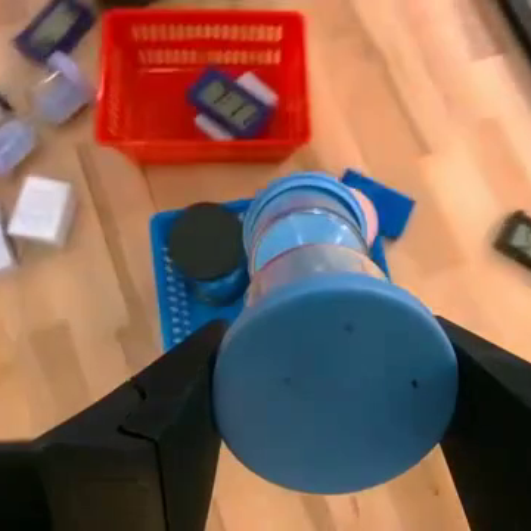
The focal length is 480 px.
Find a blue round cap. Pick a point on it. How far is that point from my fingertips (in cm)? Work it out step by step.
Where the fingertips would meet: pixel (334, 343), depth ≈ 10.9 cm
Blue round cap: pixel (335, 388), depth ≈ 8.2 cm
Ahead = object depth - fingertip depth = 8.2 - 10.9 = -2.7 cm
Right of the fingertips ≈ -0.2 cm
Down from the fingertips ≈ 0.3 cm
Distance = √(ahead² + right² + down²) = √((-2.7)² + (-0.2)² + 0.3²) = 2.7 cm
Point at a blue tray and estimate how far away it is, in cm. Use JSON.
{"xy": [188, 311], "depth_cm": 31.0}
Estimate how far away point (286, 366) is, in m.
0.08
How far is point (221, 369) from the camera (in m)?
0.08
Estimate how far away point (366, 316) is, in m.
0.08
